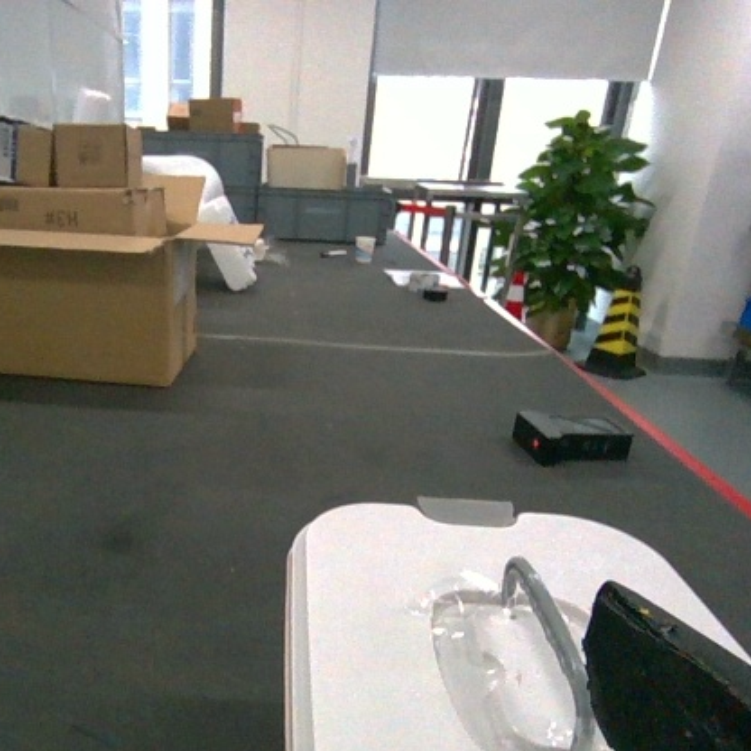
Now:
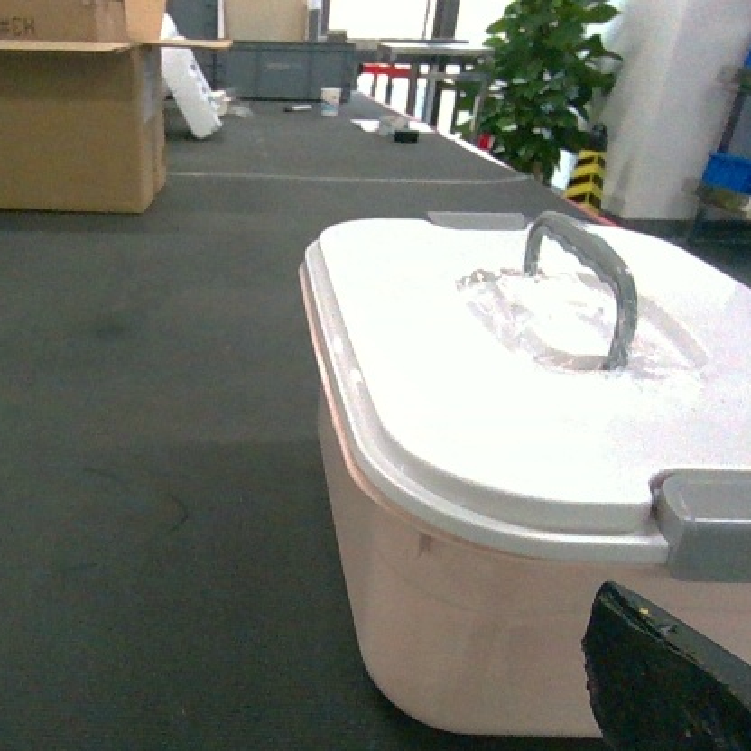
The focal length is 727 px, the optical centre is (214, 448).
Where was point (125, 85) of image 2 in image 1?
[158, 274]
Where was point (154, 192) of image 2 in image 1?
[182, 362]
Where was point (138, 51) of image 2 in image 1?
[170, 245]
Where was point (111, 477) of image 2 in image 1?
[96, 740]
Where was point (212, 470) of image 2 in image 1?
[197, 736]
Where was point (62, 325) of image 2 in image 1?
[74, 531]
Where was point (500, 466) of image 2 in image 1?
out of view
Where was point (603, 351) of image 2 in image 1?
[566, 743]
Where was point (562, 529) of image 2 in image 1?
out of view
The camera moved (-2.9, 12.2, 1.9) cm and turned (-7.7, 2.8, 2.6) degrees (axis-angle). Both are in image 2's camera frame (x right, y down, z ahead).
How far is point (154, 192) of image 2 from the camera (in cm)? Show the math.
In image 1: (182, 362)
Lens distortion: small
Corrected for the turn = (182, 362) rotated by (7.7, -2.8, -2.6) degrees = (139, 263)
Shift in y = 263 - 192 = 71 px
Pixels from centre = 263 - 448 = -185 px
Depth = (focal length * move down - pixels from centre * move ahead) / shift = (727 * 12.2 - (-185) * 1.9) / 71 = (8869.4 - (-351.5)) / 71 = 9220.9 / 71 = 129.9 cm
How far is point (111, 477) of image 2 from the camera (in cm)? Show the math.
In image 1: (96, 740)
Lens distortion: small
Corrected for the turn = (96, 740) rotated by (7.7, -2.8, -2.6) degrees = (76, 639)
Shift in y = 639 - 477 = 162 px
Pixels from centre = 639 - 448 = 191 px
Depth = (focal length * move down - pixels from centre * move ahead) / shift = (727 * 12.2 - 191 * 1.9) / 162 = (8869.4 - 362.9) / 162 = 8506.5 / 162 = 52.5 cm
